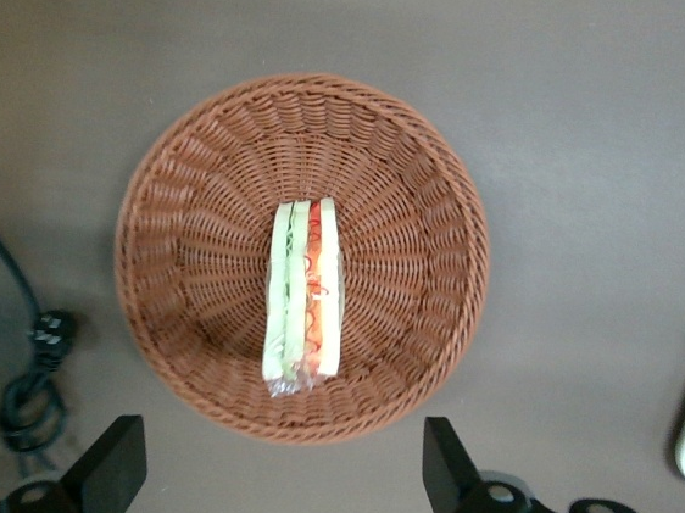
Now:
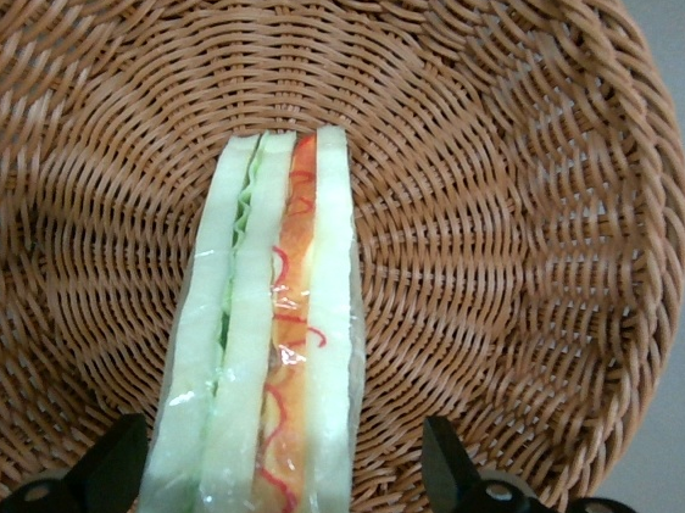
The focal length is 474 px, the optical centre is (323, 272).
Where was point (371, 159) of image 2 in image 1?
[346, 210]
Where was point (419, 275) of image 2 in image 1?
[374, 266]
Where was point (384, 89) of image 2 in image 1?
[351, 176]
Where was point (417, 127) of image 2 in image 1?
[369, 193]
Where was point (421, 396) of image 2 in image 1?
[379, 328]
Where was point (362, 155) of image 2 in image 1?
[342, 208]
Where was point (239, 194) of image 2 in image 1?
[287, 232]
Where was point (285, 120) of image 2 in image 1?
[304, 194]
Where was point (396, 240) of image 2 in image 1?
[361, 249]
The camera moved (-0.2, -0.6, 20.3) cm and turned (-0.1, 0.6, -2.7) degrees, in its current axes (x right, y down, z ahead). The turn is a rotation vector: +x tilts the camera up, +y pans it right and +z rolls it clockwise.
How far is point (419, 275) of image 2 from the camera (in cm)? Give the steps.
Same point in image 1: (374, 266)
Lens distortion: small
Without the rotation = (374, 266) rotated by (0.1, -0.6, 2.7) degrees = (369, 267)
Shift in x = 369 − 419 = -50 px
Pixels from centre = 369 − 323 = 46 px
Depth = (focal length × move right − pixels from centre × move ahead) ÷ shift = (474 × (-0.2) − 46 × 20.3) ÷ (-50) = (-94.8 − 933.8) ÷ (-50) = -1028.6 ÷ (-50) = 20.6 cm
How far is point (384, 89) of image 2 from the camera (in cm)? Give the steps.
Same point in image 1: (351, 176)
Lens distortion: small
Without the rotation = (351, 176) rotated by (0.1, -0.6, 2.7) degrees = (351, 177)
Shift in y = 177 − 89 = 88 px
Pixels from centre = 177 − 272 = -95 px
Depth = (focal length × move down − pixels from centre × move ahead) ÷ shift = (474 × (-0.6) − (-95) × 20.3) ÷ 88 = (-284.4 − (-1928.5)) ÷ 88 = 1644.1 ÷ 88 = 18.7 cm
